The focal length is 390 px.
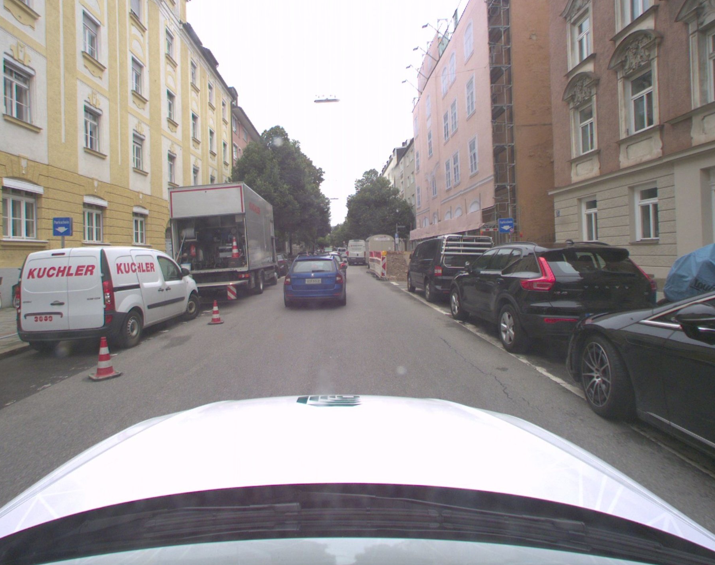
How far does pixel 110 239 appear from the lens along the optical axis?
15.8 metres

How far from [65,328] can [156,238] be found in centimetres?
1569

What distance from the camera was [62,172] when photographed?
12.8 meters

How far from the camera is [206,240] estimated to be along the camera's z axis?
13.7 m

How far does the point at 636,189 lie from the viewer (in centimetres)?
1298

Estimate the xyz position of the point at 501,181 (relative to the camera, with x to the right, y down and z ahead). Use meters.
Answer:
(8.12, -5.76, 22.54)

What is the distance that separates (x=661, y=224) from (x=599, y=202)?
9.33 ft

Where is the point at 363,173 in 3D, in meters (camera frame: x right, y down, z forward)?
(0.49, -13.95, 48.95)

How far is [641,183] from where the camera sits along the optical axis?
41.4 feet

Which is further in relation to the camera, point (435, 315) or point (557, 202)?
point (557, 202)

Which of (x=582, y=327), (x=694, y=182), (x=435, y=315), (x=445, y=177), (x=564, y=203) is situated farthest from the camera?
(x=445, y=177)

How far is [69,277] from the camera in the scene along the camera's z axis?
584cm

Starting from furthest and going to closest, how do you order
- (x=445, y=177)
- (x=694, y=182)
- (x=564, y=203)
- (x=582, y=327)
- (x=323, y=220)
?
(x=323, y=220)
(x=445, y=177)
(x=564, y=203)
(x=694, y=182)
(x=582, y=327)

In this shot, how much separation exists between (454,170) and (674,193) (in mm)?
16164

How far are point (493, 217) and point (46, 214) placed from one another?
73.1 feet

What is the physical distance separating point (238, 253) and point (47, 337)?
6.96 metres

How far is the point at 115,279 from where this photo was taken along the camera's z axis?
607cm

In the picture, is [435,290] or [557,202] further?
[557,202]

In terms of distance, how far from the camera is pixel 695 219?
35.4 feet

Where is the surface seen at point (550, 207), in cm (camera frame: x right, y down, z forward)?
(969, -386, 2039)

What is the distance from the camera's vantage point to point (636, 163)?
12.6 metres

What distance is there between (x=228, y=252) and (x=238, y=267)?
0.85 metres

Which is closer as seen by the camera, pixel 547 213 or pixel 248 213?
pixel 248 213
